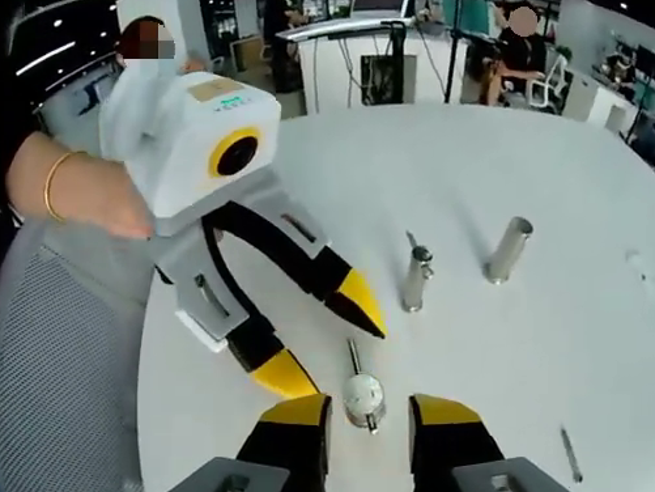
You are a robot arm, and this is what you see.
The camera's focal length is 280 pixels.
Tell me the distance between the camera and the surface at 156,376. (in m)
0.190

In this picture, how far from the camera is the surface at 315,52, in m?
1.512

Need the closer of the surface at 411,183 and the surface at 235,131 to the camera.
surface at 235,131

